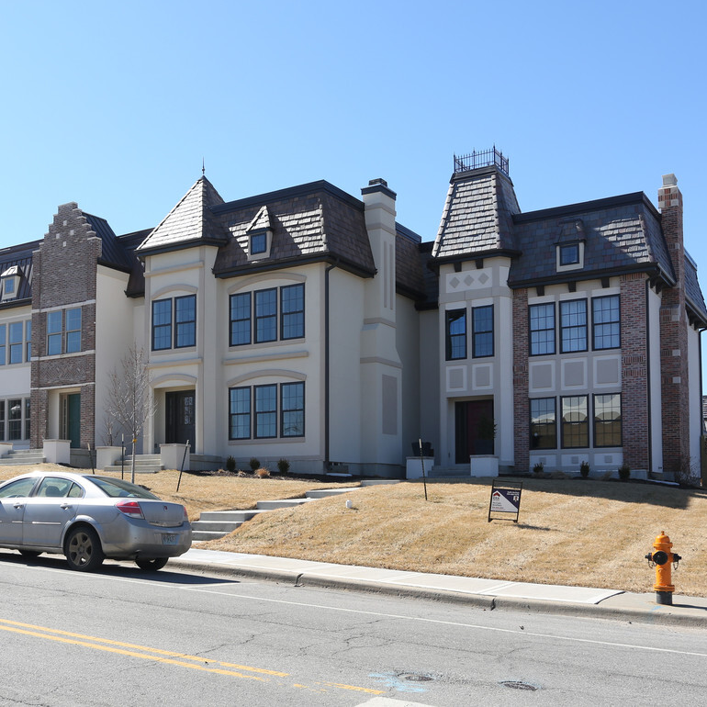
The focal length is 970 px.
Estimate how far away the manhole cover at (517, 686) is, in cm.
768.4
